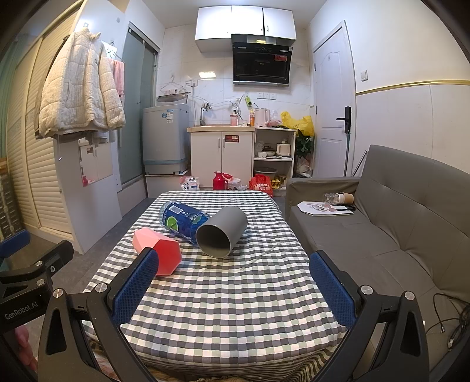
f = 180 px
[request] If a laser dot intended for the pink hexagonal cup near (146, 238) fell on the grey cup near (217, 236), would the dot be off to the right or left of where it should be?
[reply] right
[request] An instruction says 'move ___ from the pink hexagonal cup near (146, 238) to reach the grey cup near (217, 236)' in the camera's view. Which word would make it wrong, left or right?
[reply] left
